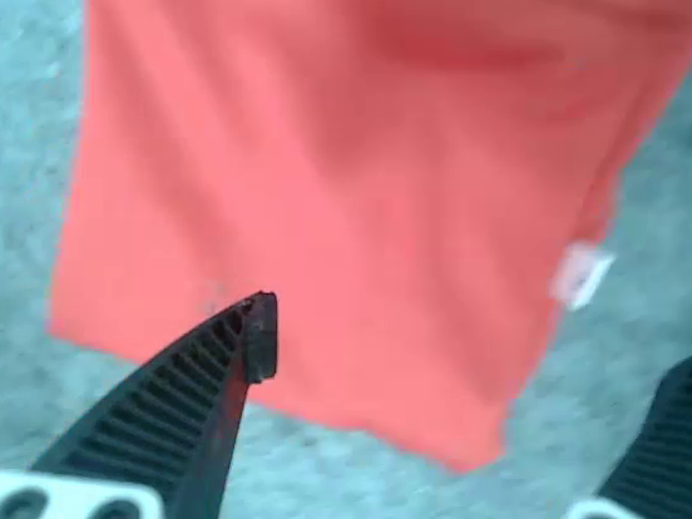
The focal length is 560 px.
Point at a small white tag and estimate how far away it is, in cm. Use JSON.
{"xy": [579, 271], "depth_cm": 18.4}
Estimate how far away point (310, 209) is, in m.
0.185
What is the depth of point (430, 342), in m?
0.197
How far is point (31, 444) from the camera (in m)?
0.223
